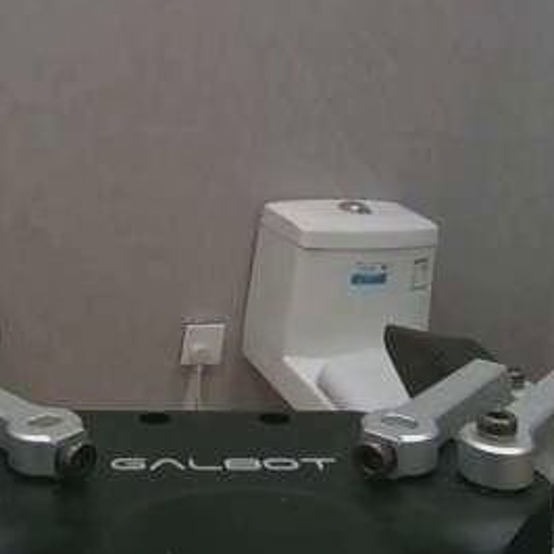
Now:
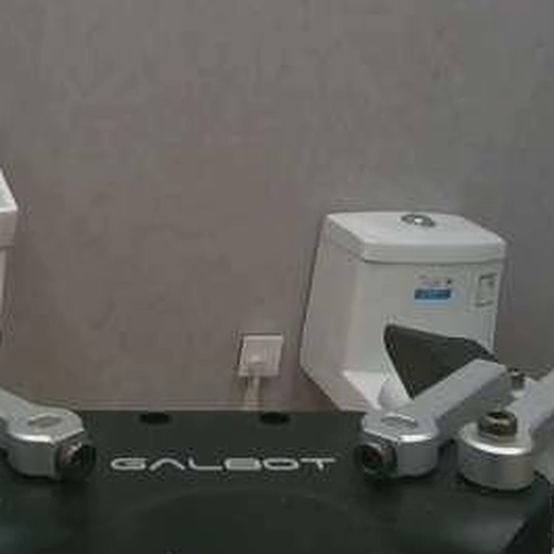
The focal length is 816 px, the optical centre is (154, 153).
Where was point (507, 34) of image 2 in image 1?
[437, 25]
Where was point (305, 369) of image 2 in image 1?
[247, 356]
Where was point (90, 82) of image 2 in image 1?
[28, 75]
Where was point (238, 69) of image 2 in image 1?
[176, 61]
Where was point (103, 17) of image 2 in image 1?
[40, 10]
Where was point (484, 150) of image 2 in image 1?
[417, 139]
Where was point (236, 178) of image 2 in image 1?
[176, 169]
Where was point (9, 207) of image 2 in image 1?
out of view
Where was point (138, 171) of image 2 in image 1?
[78, 164]
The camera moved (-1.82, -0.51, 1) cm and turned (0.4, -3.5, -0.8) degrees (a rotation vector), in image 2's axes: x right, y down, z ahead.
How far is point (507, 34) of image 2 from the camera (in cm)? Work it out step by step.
Match in image 1: (437, 25)
Lens distortion: small
With the camera's turn undone = (437, 25) rotated by (-0.4, 3.5, 0.8) degrees = (496, 32)
Parallax in x = 496 − 507 = -11 px
Pixels from centre = 496 − 154 = 342 px
Depth = (focal length × move right − pixels from centre × move ahead) / parallax = (816 × (-1.82) − 342 × 1) / (-11) = (-1485.12 − 342) / (-11) = -1827.12 / (-11) = 166.1 cm
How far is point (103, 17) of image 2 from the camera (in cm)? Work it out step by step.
Match in image 1: (40, 10)
Lens distortion: small
With the camera's turn undone = (40, 10) rotated by (-0.4, 3.5, 0.8) degrees = (93, 16)
Parallax in x = 93 − 103 = -10 px
Pixels from centre = 93 − 154 = -61 px
Depth = (focal length × move right − pixels from centre × move ahead) / parallax = (816 × (-1.82) − (-61) × 1) / (-10) = (-1485.12 − (-61)) / (-10) = -1424.12 / (-10) = 142.4 cm
